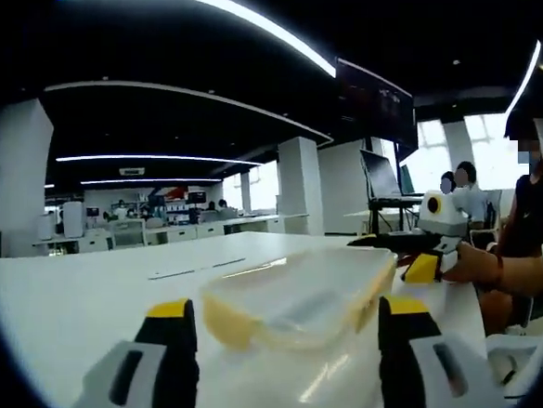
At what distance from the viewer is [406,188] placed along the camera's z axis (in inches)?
53.24

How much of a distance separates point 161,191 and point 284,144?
4.234m

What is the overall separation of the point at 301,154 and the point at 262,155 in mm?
1535

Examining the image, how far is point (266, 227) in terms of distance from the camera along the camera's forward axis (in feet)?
10.247

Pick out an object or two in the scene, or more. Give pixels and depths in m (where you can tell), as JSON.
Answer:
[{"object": "translucent storage box", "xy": [298, 295]}, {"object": "white table", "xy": [94, 295]}, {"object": "stand", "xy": [375, 204], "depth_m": 0.793}, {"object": "seated person", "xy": [535, 203]}]

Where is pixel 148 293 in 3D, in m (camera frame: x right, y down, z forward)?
(-0.247, 0.172, 0.303)

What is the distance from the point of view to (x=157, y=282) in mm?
365

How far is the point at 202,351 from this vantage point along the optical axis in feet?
0.509

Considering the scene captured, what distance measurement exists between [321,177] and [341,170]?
1.867 ft

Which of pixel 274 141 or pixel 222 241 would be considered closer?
pixel 222 241

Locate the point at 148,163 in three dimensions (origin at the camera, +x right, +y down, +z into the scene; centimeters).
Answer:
(-373.5, -124.4, 497.0)

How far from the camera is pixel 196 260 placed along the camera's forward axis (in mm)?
566

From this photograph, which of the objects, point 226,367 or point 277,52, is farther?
point 277,52

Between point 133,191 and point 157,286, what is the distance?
257.07 inches

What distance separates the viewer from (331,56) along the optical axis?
2.165 m

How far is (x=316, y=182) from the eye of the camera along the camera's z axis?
469.5cm

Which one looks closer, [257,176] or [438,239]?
[438,239]

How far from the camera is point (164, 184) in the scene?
5.853m
